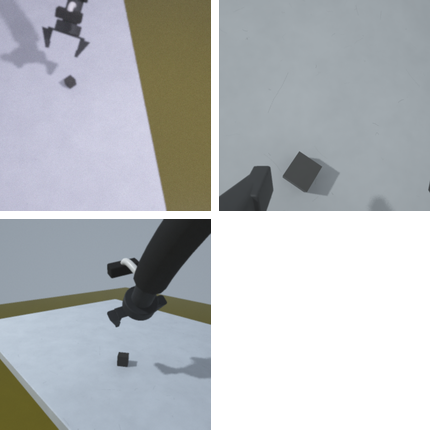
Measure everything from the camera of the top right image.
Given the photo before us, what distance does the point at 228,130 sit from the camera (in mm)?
221

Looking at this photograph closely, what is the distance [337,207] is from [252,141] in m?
0.111

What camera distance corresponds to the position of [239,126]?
22.5cm

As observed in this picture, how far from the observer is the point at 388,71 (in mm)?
292

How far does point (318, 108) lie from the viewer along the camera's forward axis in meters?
0.250

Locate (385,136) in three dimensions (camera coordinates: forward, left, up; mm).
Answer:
(253, -74, -37)

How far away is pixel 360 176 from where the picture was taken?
0.751ft

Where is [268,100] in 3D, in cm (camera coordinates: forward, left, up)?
(24.2, 6.5, 0.6)

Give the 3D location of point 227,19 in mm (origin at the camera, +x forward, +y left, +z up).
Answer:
(273, 128, 112)

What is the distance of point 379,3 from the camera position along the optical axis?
1.123ft

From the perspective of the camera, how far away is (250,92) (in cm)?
24.2

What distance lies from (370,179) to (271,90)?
0.152 m

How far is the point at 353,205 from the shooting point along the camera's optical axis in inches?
8.50

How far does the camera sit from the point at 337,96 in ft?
0.857
